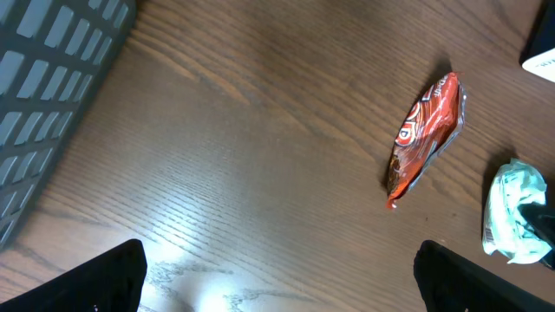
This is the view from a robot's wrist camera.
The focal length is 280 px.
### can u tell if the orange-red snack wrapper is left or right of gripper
right

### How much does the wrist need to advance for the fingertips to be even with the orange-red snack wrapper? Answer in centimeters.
22.7

